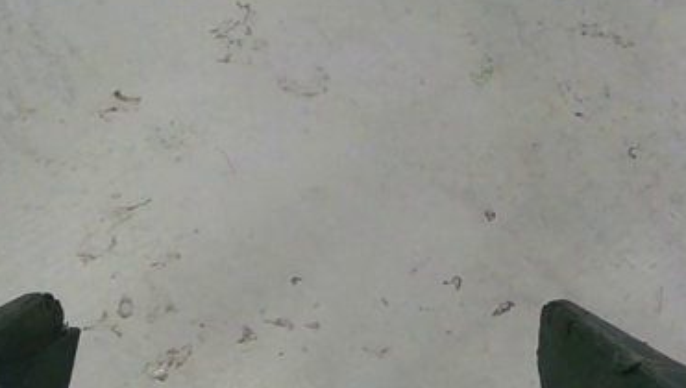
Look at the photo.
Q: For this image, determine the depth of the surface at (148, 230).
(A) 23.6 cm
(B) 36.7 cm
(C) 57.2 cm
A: (B) 36.7 cm
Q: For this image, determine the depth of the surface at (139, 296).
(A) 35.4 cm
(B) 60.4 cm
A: (A) 35.4 cm
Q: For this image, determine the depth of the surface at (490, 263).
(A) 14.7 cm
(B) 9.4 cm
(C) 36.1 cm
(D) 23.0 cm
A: (C) 36.1 cm
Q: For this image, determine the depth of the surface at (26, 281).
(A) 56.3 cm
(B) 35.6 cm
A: (B) 35.6 cm
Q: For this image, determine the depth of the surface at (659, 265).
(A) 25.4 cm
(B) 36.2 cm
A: (B) 36.2 cm
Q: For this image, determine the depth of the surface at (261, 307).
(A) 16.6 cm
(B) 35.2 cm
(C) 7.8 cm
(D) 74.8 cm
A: (B) 35.2 cm
